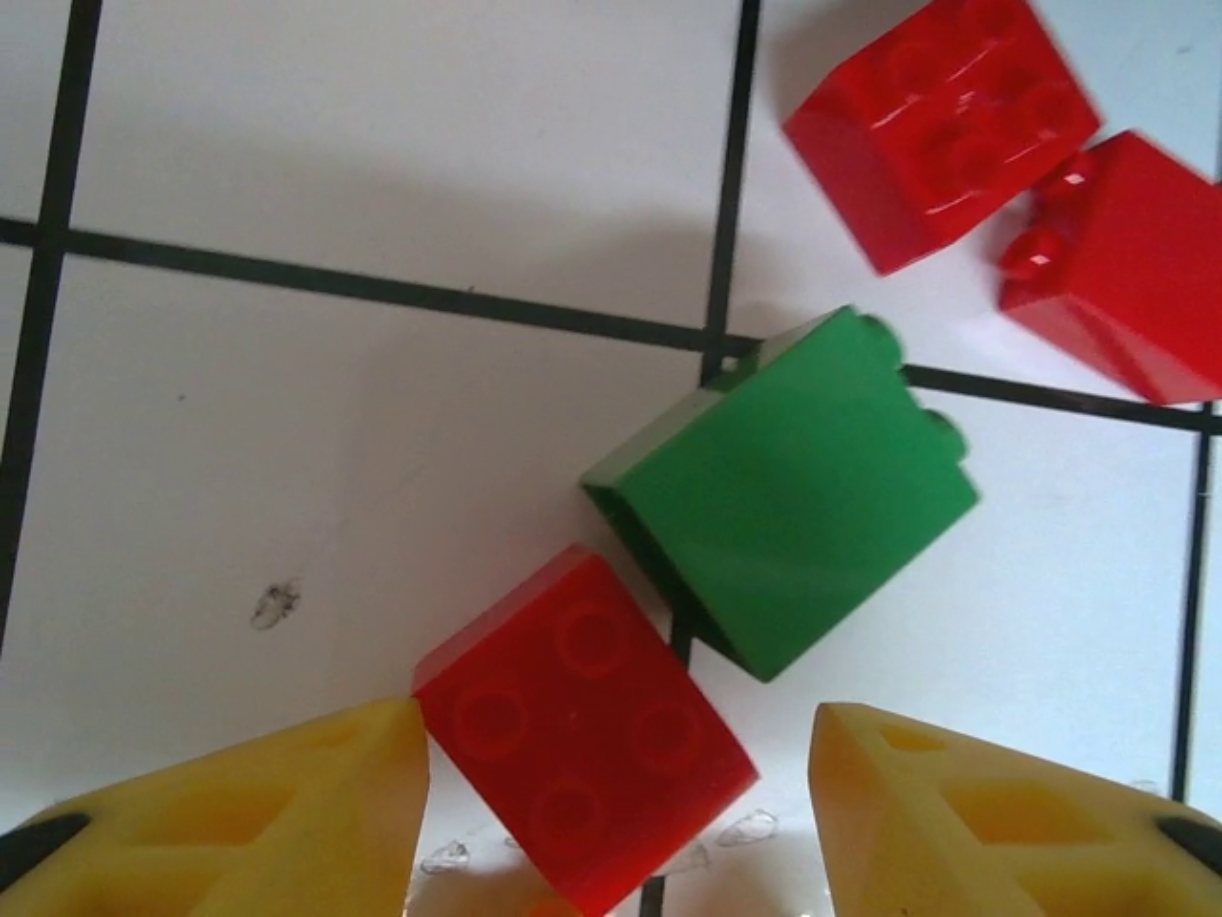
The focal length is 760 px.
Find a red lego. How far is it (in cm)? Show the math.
Location: (951, 113)
Edges: (884, 35), (999, 207)
Apparent size = √((999 − 884)² + (207 − 35)²) = 207 px
Physical size ≈ 3.1 cm
Distance from the camera = focal length × physical size / apparent size = 760 × 3.1 / 207 = 11.4 cm
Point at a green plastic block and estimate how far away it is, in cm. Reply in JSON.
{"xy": [783, 491], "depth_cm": 9.4}
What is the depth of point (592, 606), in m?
0.10
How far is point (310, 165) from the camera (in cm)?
11.4
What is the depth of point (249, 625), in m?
0.11
